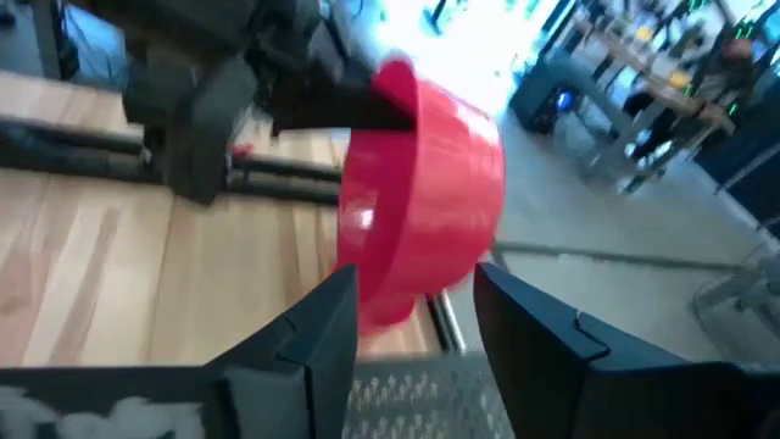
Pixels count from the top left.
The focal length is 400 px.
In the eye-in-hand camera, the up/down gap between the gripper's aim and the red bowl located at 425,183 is 8 millimetres up.
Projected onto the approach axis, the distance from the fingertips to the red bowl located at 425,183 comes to 75 millimetres.
